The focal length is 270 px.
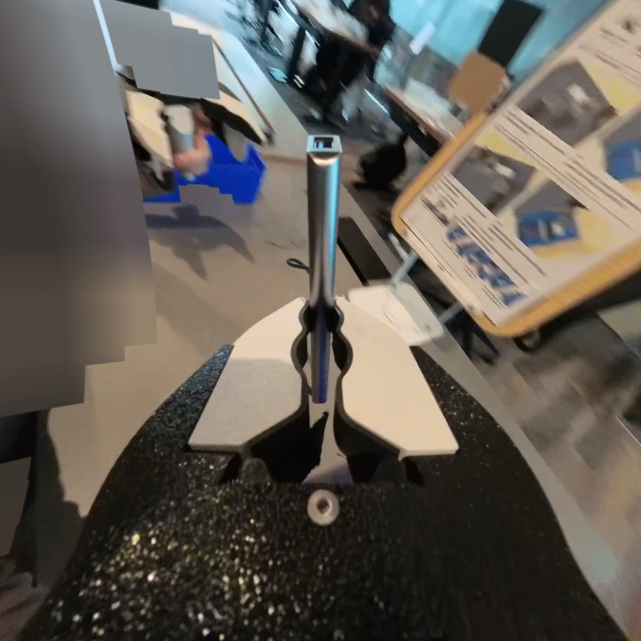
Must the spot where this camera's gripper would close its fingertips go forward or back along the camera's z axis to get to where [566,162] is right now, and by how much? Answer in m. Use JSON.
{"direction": "forward", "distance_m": 0.246}

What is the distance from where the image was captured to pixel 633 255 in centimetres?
35.4

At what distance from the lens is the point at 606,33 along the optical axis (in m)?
0.37

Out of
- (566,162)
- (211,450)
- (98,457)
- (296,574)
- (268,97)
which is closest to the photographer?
(296,574)

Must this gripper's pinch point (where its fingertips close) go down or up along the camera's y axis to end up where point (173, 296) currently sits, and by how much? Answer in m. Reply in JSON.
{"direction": "up", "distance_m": 0.032}

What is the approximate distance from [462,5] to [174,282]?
17.870 feet

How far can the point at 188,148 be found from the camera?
0.32 metres

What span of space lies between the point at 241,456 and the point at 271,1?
566.3 cm

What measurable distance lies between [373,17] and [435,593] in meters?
4.25

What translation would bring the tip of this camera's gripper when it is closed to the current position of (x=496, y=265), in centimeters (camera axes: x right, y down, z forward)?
(29.7, -8.3, 30.9)

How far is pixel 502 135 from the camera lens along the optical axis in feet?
1.43

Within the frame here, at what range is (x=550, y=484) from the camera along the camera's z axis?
526mm

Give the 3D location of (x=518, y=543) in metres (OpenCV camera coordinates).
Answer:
(0.036, 0.040, 0.048)

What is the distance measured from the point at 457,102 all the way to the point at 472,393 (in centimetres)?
198.4

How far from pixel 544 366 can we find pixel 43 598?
2.61 metres

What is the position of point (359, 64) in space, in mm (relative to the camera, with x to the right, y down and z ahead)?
(418, -2728, 2867)

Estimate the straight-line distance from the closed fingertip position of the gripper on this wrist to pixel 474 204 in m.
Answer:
0.46

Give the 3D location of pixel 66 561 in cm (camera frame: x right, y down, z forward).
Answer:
(-24.8, 23.6, 26.3)

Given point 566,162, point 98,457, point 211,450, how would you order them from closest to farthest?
point 211,450 < point 98,457 < point 566,162

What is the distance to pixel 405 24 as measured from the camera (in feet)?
13.75

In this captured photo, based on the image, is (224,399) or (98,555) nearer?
(98,555)

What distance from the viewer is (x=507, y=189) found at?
1.427ft

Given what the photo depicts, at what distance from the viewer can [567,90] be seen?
1.274ft

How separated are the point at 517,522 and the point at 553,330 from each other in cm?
157.9

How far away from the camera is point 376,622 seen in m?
0.04

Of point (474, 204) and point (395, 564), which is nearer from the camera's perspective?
point (395, 564)

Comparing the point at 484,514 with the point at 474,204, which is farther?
the point at 474,204
